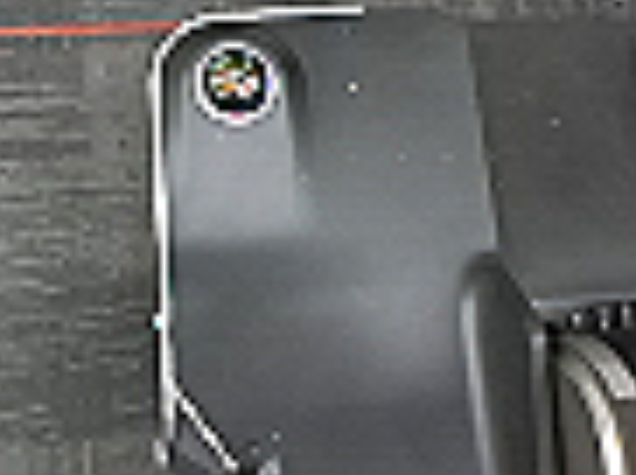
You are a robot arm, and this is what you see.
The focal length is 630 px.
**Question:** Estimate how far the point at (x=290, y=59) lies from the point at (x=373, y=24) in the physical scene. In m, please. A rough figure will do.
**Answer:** 0.07 m.

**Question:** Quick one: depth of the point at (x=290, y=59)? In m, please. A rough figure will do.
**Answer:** 0.43 m.

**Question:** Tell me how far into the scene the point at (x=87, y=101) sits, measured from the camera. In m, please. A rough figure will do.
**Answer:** 0.66 m.

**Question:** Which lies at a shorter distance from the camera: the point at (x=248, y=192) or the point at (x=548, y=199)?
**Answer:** The point at (x=248, y=192).

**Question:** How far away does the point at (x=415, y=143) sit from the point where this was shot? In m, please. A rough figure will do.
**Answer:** 0.43 m.

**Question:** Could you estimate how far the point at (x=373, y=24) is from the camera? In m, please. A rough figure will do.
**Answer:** 0.44 m.

